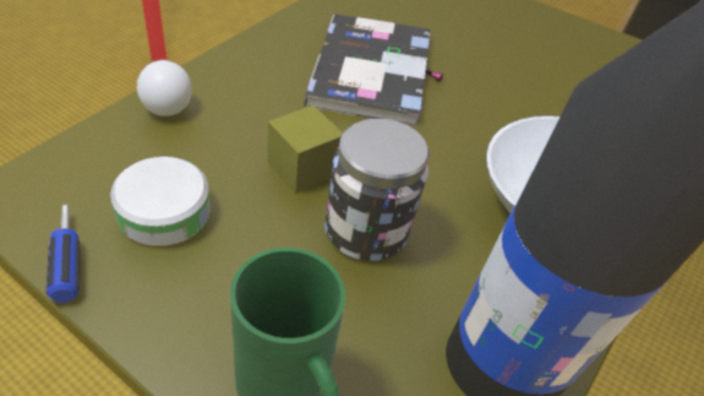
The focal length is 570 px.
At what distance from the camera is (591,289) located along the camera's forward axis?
31.0 cm

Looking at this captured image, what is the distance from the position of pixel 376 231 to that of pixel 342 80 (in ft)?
0.839

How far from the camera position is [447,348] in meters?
0.447

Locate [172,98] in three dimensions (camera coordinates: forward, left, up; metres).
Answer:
(0.575, 0.185, 0.102)

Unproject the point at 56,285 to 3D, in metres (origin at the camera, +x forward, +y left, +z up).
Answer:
(0.416, 0.228, -0.067)

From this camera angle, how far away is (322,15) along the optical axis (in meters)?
0.793

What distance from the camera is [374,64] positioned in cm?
69.5

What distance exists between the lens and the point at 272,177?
0.563m

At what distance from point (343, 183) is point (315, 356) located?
0.536ft

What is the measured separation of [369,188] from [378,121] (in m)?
0.064

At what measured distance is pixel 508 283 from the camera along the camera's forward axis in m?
0.347

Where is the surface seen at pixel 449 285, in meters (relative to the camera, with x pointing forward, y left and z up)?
(0.497, -0.083, -0.075)

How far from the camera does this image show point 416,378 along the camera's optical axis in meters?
0.431

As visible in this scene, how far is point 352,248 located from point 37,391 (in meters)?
1.110

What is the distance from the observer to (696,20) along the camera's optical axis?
0.814ft

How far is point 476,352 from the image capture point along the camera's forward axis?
0.396 meters
